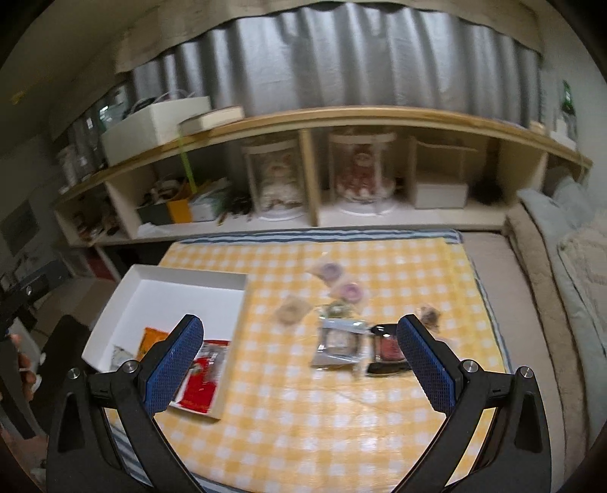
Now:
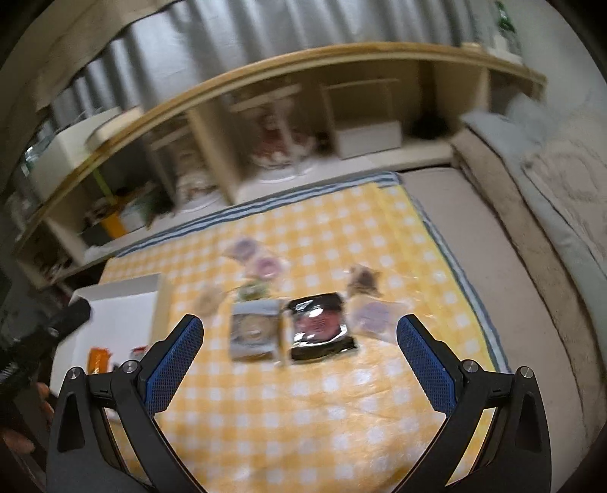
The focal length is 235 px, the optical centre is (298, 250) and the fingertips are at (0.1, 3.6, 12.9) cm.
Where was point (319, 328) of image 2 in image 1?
[395, 349]
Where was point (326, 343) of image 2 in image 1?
[399, 362]
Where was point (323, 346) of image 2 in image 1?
[397, 364]
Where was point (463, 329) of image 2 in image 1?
[492, 367]
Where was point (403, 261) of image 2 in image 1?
[457, 309]
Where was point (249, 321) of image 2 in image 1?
[336, 335]
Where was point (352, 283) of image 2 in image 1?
[422, 319]
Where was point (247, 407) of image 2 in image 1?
[320, 408]
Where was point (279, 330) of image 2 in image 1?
[360, 347]
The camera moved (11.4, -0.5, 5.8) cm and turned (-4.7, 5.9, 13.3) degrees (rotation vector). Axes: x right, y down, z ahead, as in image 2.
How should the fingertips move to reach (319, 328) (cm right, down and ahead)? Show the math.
Same point in image 1: (395, 349)
Lens distortion: too large to triangulate
Depth ≈ 26.9 cm
Right of the camera ≈ 2.6 cm
Down from the camera ≈ 9.3 cm
From the fingertips = (right, down, depth) - fingertips = (2.6, 9.3, 26.9) - (0.1, 3.6, 12.9) = (2.5, 5.7, 14.0) cm
Is that point where the fingertips would close? no
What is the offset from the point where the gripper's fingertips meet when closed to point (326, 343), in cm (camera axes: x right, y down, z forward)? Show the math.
Same point in image 1: (399, 362)
Lens distortion: too large to triangulate
Depth ≈ 25.6 cm
Right of the camera ≈ 3.3 cm
Down from the camera ≈ 10.8 cm
From the fingertips = (right, down, depth) - fingertips = (3.3, 10.8, 25.6) - (0.1, 3.6, 12.9) = (3.2, 7.2, 12.7) cm
Is that point where the fingertips would close? no
